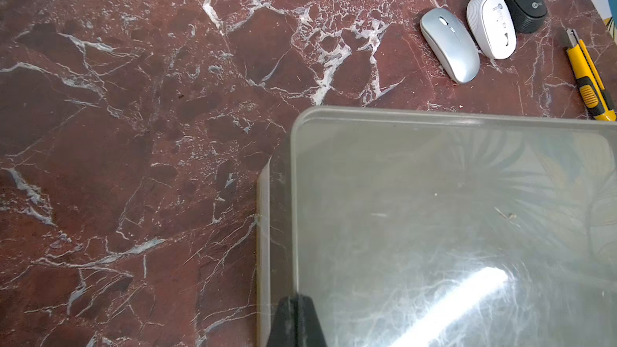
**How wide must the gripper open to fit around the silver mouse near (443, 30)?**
~5.7 cm.

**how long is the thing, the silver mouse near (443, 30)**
~11.0 cm.

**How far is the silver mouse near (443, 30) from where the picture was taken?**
~37.5 cm.

